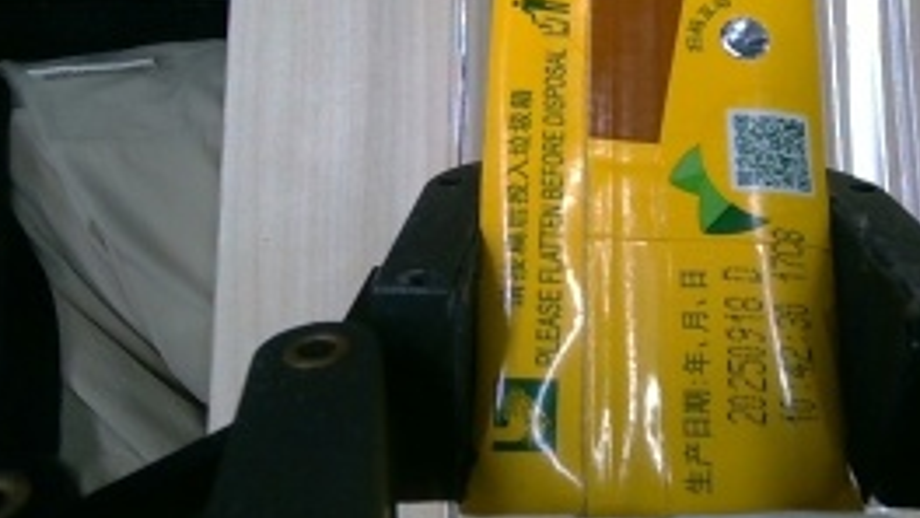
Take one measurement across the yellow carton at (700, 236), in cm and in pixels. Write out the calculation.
True size ≈ 3.3 cm
Edge pixels: (487, 236), (827, 236)
Apparent size = 827 − 487 = 340 px
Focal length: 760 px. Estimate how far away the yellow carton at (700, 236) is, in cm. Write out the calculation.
Distance = focal length × true size / apparent size = 760 × 3.3 / 340 = 7.4 cm
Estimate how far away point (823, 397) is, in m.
0.070
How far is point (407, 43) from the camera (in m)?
0.229
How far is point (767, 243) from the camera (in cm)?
7.2
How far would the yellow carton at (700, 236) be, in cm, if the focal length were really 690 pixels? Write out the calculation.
Distance = focal length × true size / apparent size = 690 × 3.3 / 340 = 6.7 cm
